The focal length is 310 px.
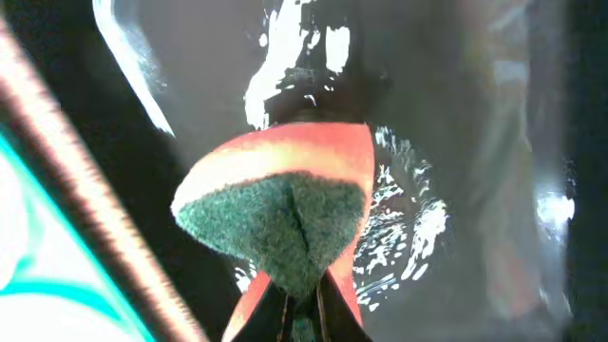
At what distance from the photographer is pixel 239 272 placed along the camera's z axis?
173 mm

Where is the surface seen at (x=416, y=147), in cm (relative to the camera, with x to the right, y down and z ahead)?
(4.9, -0.9, 13.2)

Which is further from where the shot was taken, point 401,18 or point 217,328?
point 217,328

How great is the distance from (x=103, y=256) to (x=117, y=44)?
0.122 meters

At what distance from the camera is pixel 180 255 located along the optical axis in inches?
6.81

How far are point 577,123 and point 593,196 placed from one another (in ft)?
0.119

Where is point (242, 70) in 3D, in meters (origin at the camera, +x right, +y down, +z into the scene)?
(-0.024, -0.040, 0.124)

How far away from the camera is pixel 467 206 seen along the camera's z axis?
0.142 metres

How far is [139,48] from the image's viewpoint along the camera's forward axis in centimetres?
12.4

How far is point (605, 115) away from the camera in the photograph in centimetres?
11.8

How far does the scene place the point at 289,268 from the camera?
0.075m

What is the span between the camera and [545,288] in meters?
0.156

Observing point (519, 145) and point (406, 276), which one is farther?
point (406, 276)

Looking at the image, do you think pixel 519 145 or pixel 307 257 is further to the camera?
pixel 519 145

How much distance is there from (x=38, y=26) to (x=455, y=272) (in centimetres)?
22.2

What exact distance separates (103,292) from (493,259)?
0.729 feet

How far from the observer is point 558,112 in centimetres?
12.0
